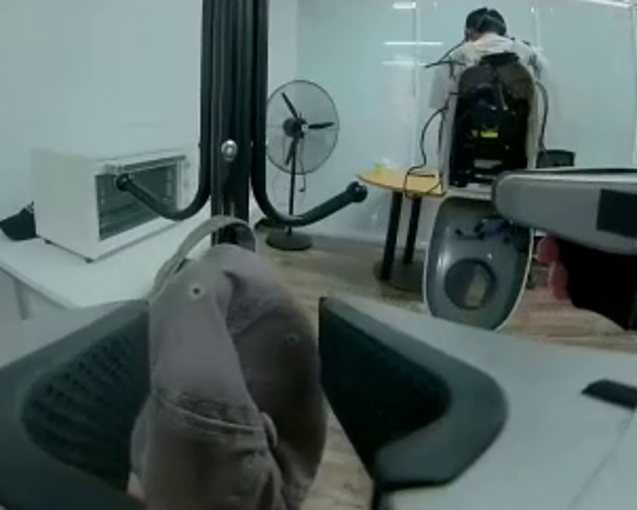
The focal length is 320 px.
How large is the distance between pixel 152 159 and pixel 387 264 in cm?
219.8

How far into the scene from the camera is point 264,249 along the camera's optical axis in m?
3.082

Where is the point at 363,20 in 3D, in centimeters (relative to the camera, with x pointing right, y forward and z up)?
(57.7, 268.6, 229.2)

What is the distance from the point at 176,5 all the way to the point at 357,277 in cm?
245.0

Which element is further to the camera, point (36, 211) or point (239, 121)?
point (36, 211)

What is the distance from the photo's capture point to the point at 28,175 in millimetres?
795

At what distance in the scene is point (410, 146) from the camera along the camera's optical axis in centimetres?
310.0

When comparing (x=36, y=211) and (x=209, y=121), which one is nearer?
(x=209, y=121)

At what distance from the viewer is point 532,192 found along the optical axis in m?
0.151

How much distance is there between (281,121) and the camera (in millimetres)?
2710

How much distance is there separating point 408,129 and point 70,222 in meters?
3.062

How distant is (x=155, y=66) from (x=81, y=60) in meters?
0.500

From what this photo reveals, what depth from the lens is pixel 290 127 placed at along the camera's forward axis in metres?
2.755

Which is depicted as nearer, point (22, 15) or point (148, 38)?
point (22, 15)

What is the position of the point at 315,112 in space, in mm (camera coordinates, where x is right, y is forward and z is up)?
(8, 2870, 1338)

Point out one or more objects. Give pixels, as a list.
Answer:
- cap (224, 424)

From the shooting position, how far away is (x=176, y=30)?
1.366 metres

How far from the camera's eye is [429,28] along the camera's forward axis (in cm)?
266.0
